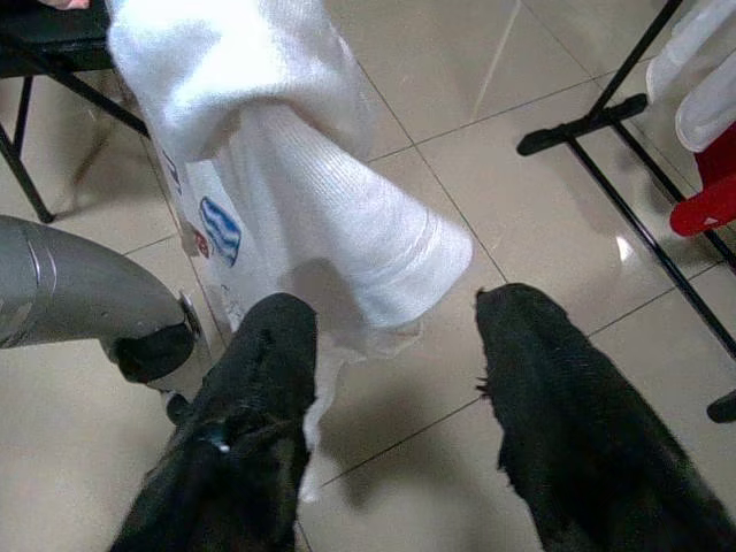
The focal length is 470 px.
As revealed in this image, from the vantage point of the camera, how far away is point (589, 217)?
3.225 ft

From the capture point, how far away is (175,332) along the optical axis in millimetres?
519

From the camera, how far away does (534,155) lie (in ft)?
3.421

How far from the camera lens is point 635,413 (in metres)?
0.061

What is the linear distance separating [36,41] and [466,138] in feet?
2.638

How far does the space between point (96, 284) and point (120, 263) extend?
0.136 ft

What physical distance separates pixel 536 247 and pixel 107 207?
2.960 feet

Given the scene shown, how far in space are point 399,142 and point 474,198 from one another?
21.5 centimetres

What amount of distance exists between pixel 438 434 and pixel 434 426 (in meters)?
0.015

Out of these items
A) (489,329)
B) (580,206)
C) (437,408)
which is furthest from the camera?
(580,206)

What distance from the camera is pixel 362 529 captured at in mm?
731

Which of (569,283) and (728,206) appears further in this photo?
(569,283)

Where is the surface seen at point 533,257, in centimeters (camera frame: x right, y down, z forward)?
(33.3, -2.5, 93.7)

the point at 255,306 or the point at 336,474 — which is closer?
the point at 255,306

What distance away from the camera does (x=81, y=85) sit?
683 mm

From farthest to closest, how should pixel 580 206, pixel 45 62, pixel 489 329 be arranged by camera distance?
pixel 580 206
pixel 45 62
pixel 489 329

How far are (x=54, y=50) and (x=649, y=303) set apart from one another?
43.49 inches

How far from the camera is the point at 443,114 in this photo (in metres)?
1.079

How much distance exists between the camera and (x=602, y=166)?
1044mm

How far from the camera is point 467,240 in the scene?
178 millimetres

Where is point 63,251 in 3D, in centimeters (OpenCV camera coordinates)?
(-25.2, -1.5, 37.4)

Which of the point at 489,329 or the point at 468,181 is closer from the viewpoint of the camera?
the point at 489,329

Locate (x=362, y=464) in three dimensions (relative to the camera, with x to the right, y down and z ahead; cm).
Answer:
(-1.2, 32.7, 76.6)
